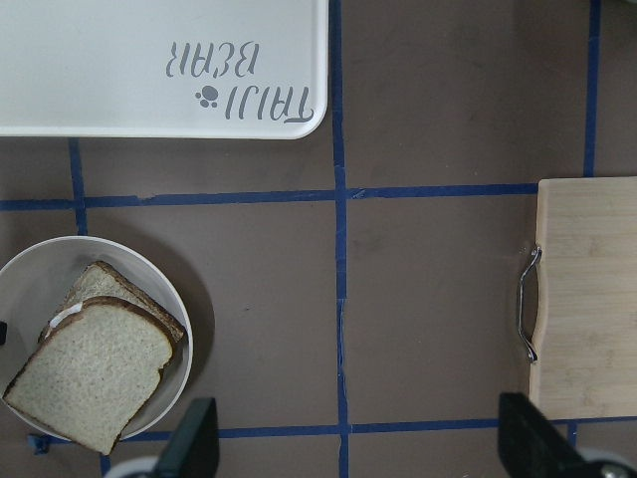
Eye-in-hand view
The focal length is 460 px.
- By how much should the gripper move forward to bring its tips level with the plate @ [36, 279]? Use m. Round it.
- Measured along the approach axis, the fingertips are short of the plate @ [36, 279] by 0.27 metres.
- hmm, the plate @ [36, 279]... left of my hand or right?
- To bring the tool in line with the plate @ [36, 279], nudge it left.
